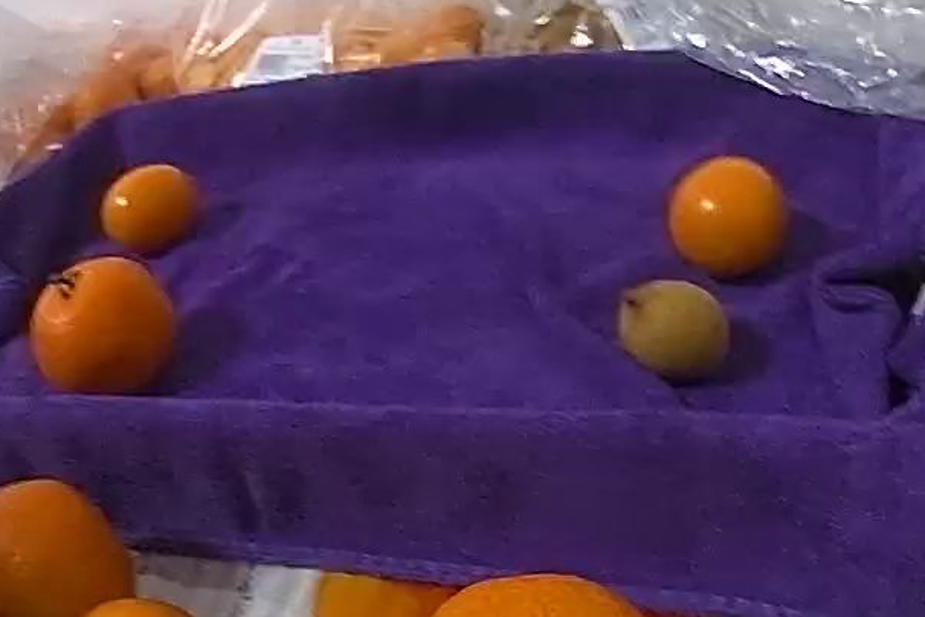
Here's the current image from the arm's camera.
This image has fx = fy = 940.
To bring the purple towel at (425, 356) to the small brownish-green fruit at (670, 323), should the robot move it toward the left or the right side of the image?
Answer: Right.
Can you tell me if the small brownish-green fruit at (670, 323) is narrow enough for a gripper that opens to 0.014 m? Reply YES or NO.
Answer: NO.
